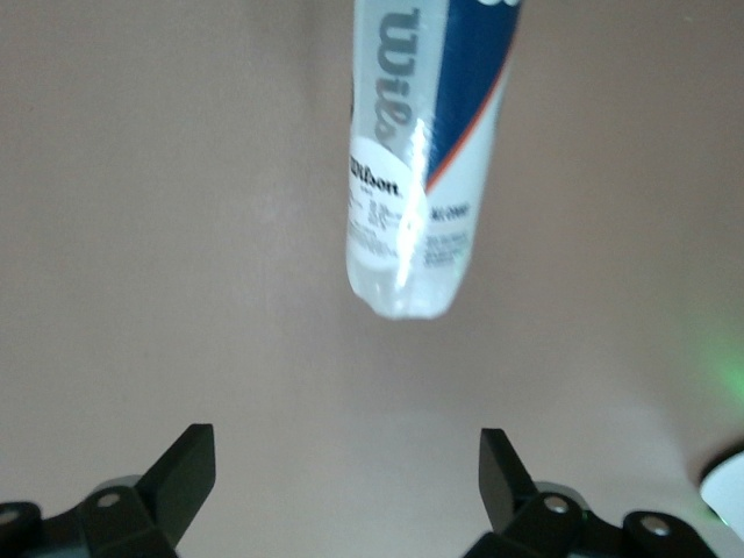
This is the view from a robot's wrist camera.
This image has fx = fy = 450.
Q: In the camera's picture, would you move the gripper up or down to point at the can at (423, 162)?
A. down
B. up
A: B. up
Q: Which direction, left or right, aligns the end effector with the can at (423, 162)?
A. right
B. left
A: A. right
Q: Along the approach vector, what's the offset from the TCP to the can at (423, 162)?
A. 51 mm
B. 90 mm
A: A. 51 mm
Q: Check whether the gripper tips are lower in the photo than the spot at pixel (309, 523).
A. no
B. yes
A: A. no
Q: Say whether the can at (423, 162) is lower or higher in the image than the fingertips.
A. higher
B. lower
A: A. higher
